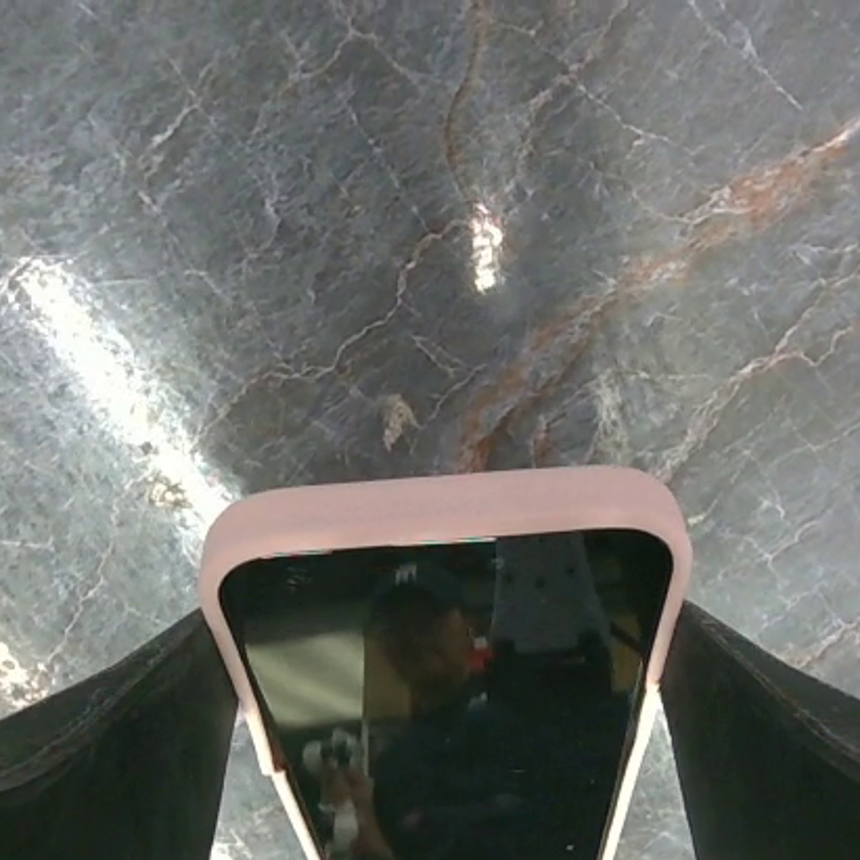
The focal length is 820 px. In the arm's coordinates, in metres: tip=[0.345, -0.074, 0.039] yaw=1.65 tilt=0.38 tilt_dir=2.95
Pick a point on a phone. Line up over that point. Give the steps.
Phone: pixel (446, 643)
Going straight down, the gripper lands at: (452, 618)
Error right in the image ≈ -0.002 m
Error up in the image ≈ 0.005 m (as if seen from straight overhead; perspective puts the point's pixel below the landing spot)
Image right, in the arm's axes = (cos(yaw), sin(yaw)) = (cos(1.65), sin(1.65)) = (-0.079, 0.997)
Image up, in the arm's axes = (-sin(yaw), cos(yaw)) = (-0.997, -0.079)
Move = error right × image right + error up × image up = -0.002 × (-0.079, 0.997) + 0.005 × (-0.997, -0.079) = (-0.005, -0.002) m
Target = tip + move = (0.345, -0.074) + (-0.005, -0.002) = (0.340, -0.076) m
Distance to move = √((-0.005)² + (-0.002)²) = 0.005 m
Lined up before the move (within 0.02 m)? 0.005 < 0.02, so yes
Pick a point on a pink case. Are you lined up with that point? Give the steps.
Pink case: pixel (501, 503)
Going straight down, the gripper lands at: (452, 618)
Error right in the image ≈ 0.006 m
Error up in the image ≈ 0.034 m
Image right, in the arm's axes = (cos(yaw), sin(yaw)) = (cos(1.65), sin(1.65)) = (-0.079, 0.997)
Image up, in the arm's axes = (-sin(yaw), cos(yaw)) = (-0.997, -0.079)
Move = error right × image right + error up × image up = 0.006 × (-0.079, 0.997) + 0.034 × (-0.997, -0.079) = (-0.034, 0.003) m
Target = tip + move = (0.345, -0.074) + (-0.034, 0.003) = (0.311, -0.071) m
Distance to move = √((-0.034)² + 0.003²) = 0.034 m
Lined up (within 0.02 m)? 0.034 ≥ 0.02, so no
